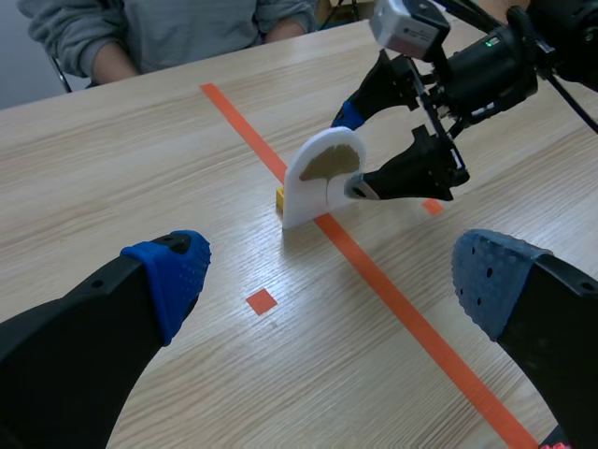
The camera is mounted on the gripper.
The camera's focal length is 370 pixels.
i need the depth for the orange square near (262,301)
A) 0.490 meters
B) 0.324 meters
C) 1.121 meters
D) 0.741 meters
B)
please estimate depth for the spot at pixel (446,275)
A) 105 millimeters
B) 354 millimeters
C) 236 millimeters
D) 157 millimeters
B)
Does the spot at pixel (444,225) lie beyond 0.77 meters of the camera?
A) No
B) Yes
A)
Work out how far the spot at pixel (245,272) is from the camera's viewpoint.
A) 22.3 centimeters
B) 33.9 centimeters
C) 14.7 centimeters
B)
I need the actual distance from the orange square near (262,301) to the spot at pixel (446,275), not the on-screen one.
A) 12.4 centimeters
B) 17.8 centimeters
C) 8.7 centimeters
B)
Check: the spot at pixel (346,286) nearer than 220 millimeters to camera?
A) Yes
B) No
B)
